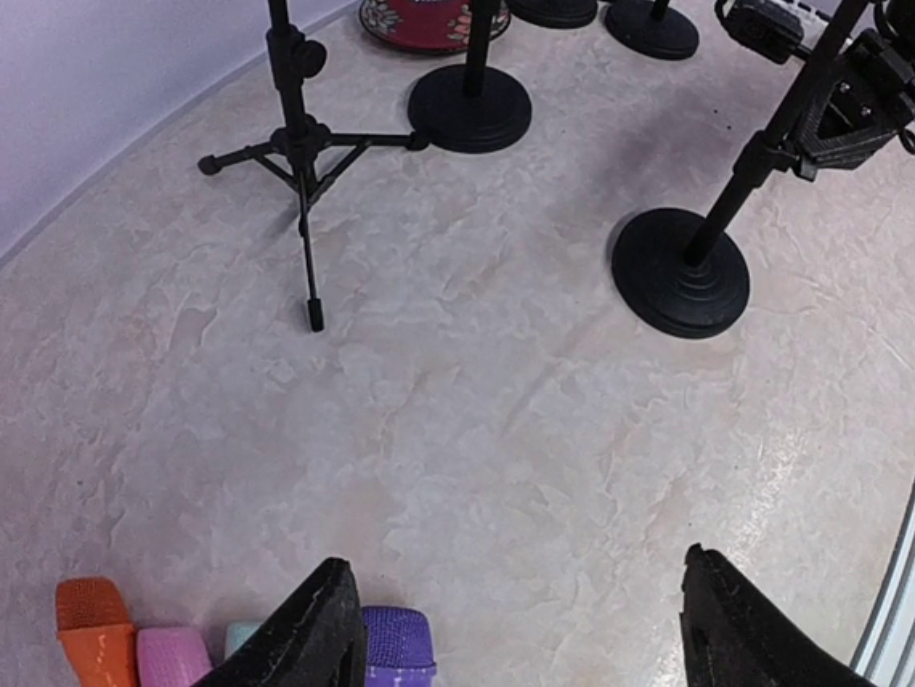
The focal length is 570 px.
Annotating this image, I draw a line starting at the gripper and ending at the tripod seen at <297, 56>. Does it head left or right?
left
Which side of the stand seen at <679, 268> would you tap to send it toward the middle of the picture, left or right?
right
